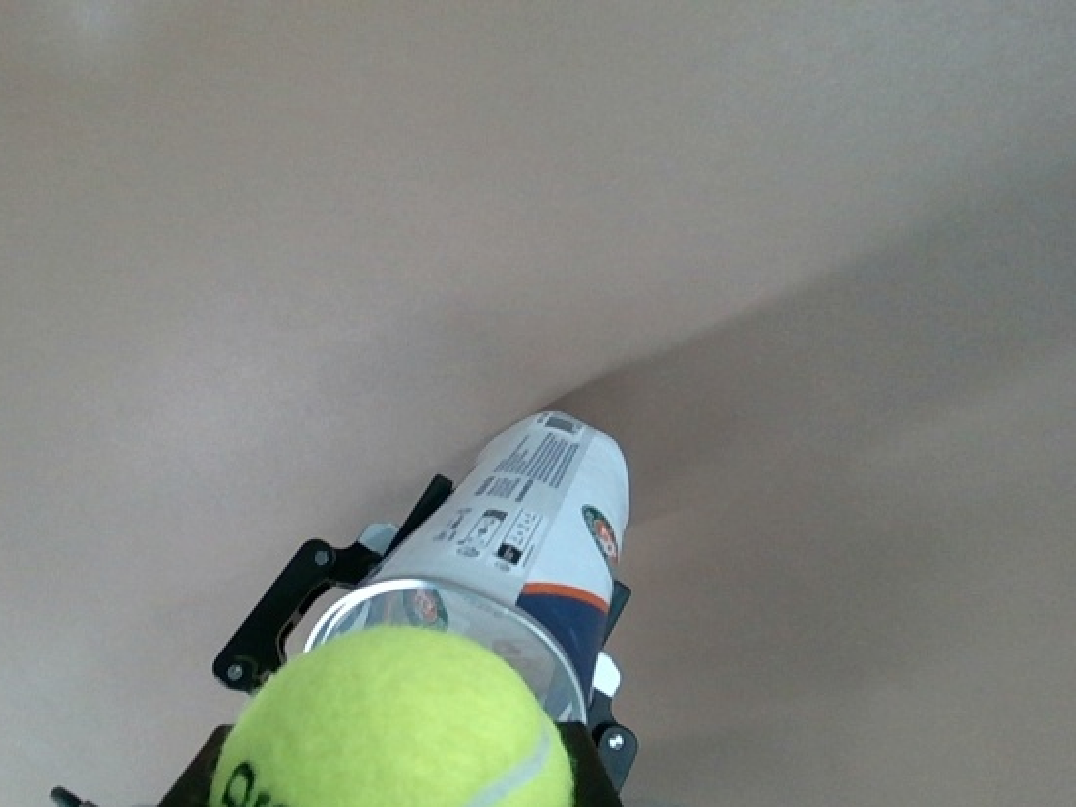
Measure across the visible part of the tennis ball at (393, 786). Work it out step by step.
Physical size ≈ 5.4 cm
Edges: (213, 786), (571, 786)
Apparent size = 571 − 213 = 358 px
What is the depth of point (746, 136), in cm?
29.9
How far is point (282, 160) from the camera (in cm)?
34.5
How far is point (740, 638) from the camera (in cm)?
36.8
